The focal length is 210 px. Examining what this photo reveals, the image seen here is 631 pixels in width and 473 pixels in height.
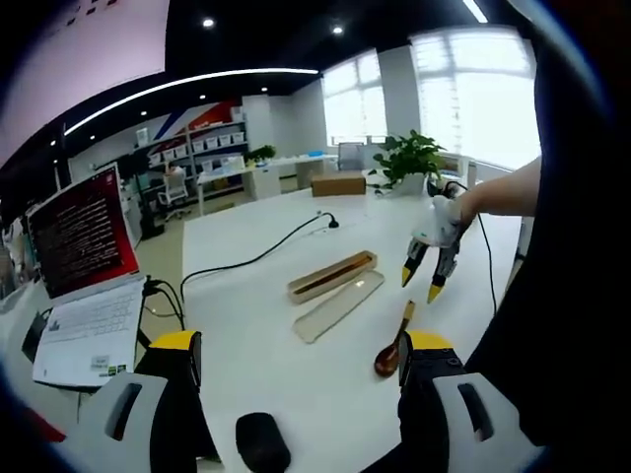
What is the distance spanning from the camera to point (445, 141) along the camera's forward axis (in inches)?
82.62

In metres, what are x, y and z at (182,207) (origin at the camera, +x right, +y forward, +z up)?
(-3.005, 4.301, 0.749)

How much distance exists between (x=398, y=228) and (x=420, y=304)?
38.2 cm

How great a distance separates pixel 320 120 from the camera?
4.22 m

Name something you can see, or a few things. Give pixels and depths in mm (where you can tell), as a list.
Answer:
- spoon (392,347): 289 mm
- lid (339,307): 403 mm
- box (339,184): 1105 mm
- plant (410,157): 977 mm
- laptop (84,285)

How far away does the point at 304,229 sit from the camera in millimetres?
763

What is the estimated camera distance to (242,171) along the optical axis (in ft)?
9.43

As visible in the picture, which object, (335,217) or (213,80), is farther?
(213,80)

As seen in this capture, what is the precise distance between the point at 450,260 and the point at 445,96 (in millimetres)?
2896

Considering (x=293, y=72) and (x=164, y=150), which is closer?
(x=293, y=72)

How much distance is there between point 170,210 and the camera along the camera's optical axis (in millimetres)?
4063

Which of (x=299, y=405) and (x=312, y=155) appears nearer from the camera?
(x=299, y=405)

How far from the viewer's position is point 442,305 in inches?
14.12

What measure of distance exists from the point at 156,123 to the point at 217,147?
2.01m

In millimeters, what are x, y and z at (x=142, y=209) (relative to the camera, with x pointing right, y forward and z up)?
(-3402, 3242, 601)

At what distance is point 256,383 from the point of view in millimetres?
262

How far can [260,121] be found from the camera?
16.106 ft

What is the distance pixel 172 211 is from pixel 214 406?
4951 mm
